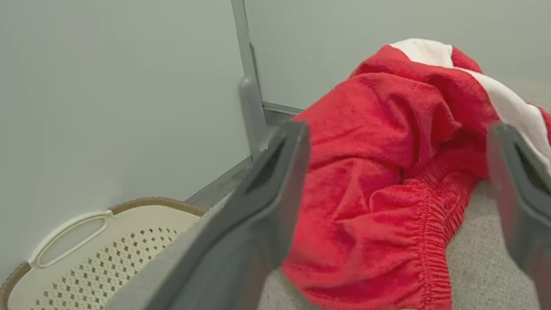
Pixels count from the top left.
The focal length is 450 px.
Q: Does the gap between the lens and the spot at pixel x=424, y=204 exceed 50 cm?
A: Nope
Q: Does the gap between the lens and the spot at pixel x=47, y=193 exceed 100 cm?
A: Nope
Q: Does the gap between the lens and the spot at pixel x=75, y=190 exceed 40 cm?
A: Yep
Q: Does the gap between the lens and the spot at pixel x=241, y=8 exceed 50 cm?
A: Yep
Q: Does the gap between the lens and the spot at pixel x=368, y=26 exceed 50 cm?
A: Yep
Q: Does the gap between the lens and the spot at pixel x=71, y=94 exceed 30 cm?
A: Yep
